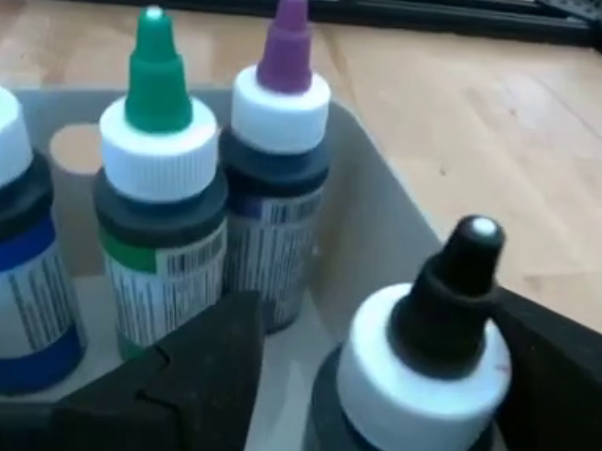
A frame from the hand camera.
* **the spot at (379,186) depth value:** 162 millimetres
* **depth of the spot at (392,250):** 156 millimetres
* **the spot at (549,178) to the spot at (371,51) dist:** 188 millimetres
